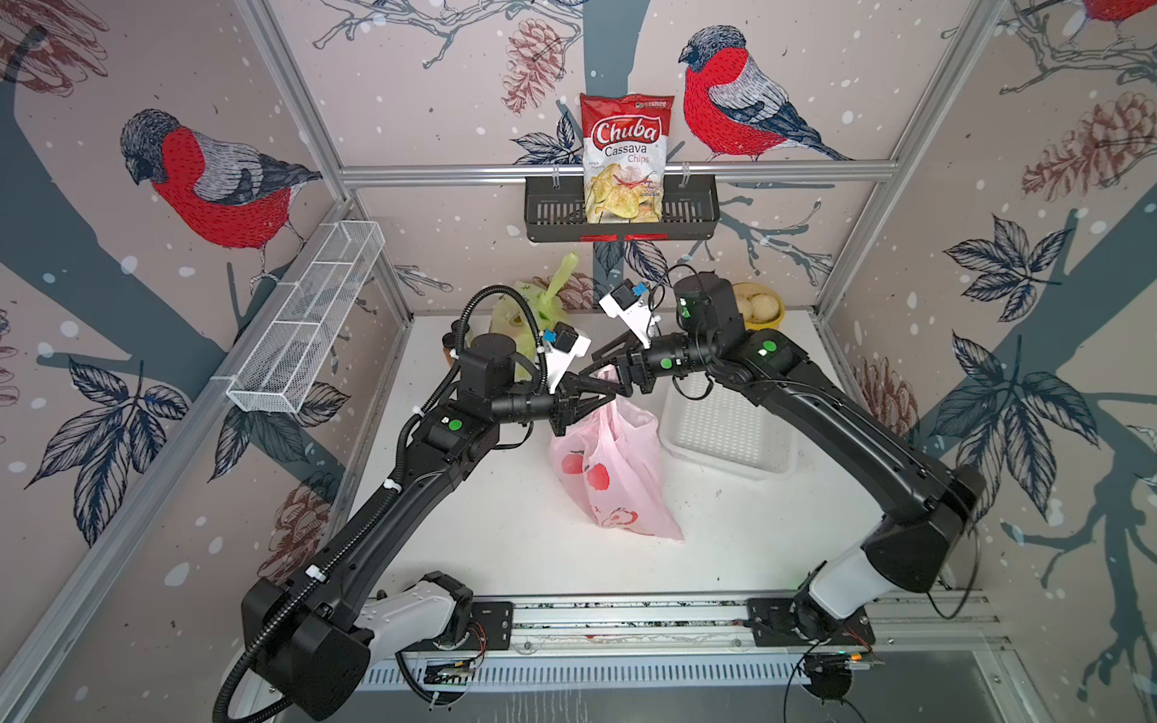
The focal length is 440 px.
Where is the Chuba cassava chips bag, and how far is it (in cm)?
(623, 176), 86.6 cm
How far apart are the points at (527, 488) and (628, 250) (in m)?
0.646
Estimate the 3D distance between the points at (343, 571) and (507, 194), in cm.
83.9
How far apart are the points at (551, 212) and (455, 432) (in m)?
0.595
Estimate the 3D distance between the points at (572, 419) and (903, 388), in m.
0.790
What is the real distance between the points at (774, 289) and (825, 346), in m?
0.205
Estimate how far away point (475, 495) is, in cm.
89.6
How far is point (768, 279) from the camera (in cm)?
122.1
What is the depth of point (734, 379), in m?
0.506
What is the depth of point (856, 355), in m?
1.132
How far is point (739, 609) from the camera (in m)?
0.775
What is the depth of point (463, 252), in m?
1.138
